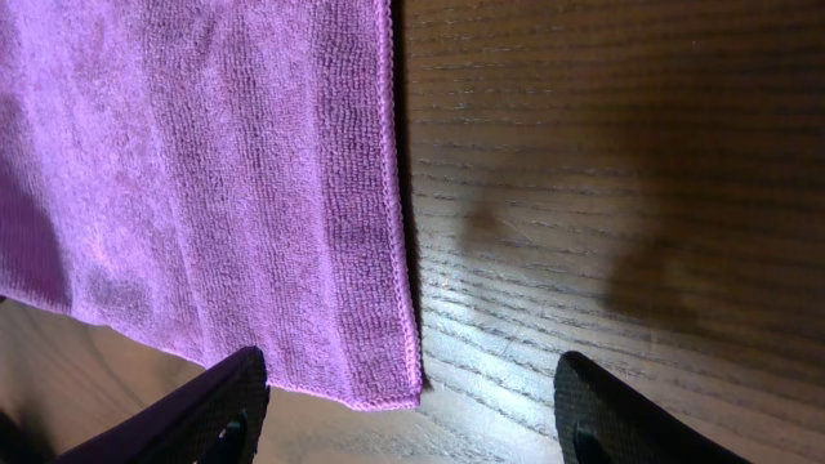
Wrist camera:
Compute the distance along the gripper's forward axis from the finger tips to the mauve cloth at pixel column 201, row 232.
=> 9.3 centimeters.
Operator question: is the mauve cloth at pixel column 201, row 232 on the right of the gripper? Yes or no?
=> No.
